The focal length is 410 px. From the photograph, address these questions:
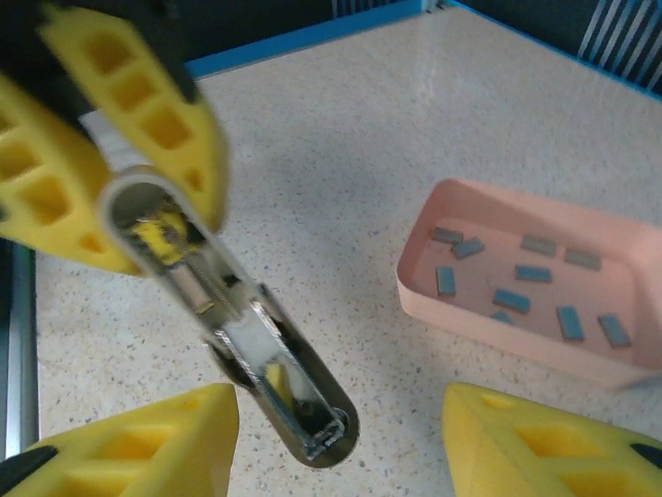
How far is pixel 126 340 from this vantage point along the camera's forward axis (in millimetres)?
320

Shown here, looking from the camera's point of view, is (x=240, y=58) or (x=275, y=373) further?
(x=240, y=58)

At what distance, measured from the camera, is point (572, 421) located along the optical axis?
0.069m

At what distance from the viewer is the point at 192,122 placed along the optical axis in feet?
0.361

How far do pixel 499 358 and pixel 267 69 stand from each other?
516 mm

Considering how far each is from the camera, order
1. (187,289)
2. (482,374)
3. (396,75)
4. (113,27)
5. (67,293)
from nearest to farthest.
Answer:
(113,27), (187,289), (482,374), (67,293), (396,75)

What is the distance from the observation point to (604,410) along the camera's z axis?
0.263 m

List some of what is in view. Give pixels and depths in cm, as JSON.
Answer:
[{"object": "pink tray", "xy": [486, 329], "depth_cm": 27.6}, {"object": "stapler", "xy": [248, 331], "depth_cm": 13.2}, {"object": "staples", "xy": [518, 300], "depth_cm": 31.2}]

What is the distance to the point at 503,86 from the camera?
52.8cm

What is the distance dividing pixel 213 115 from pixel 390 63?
21.40 inches

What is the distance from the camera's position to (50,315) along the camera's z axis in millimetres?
340

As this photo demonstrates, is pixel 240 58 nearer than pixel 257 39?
Yes

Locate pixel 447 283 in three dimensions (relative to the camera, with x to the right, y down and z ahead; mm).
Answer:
(93, 25, 329)

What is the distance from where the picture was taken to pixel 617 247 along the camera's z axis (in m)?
0.327

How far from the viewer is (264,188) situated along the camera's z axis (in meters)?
0.428

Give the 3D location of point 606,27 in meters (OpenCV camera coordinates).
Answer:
(0.371, -0.304, 0.542)

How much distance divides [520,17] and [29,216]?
2.517 ft

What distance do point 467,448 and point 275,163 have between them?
0.412 meters
